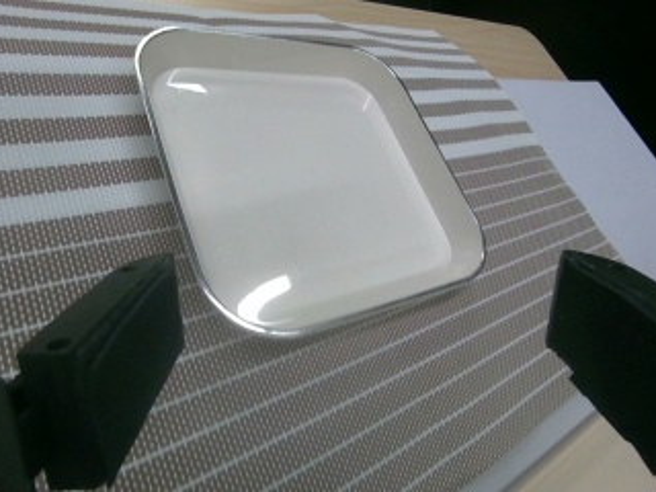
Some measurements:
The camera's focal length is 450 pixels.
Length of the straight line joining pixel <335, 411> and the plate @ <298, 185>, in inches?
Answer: 4.1 in
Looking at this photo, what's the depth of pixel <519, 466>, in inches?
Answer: 7.8 in
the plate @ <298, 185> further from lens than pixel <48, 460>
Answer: yes
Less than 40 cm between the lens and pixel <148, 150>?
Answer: yes
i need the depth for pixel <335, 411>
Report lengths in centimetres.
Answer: 17.1 cm
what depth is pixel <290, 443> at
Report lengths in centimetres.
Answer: 15.8 cm
